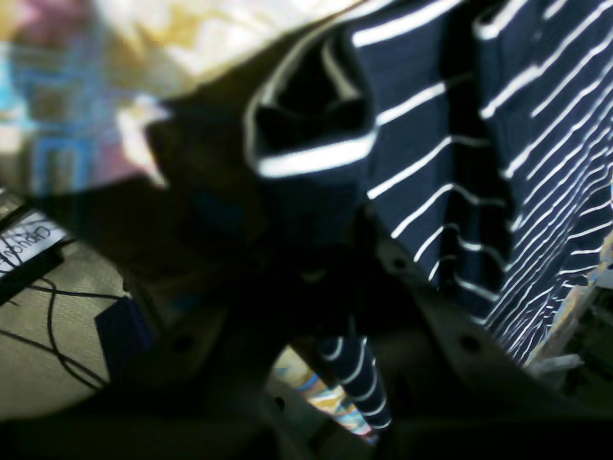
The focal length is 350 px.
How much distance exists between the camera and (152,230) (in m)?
0.10

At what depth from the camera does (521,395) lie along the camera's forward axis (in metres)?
0.05

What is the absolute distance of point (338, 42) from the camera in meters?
0.09

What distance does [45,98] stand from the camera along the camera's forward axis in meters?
0.08

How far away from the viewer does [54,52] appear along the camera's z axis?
0.07 metres

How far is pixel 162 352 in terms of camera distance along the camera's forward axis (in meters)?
0.07

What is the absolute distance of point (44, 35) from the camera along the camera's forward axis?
2.84 inches

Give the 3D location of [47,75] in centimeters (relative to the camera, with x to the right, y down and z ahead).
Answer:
(-5.3, -3.2, 7.6)

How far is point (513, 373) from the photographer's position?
0.188 feet

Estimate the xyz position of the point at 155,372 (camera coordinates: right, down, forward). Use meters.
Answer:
(-0.026, 0.025, 0.063)

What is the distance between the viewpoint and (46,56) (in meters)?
0.07

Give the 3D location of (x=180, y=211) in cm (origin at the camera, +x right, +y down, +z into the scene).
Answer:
(-3.6, -0.5, 10.4)
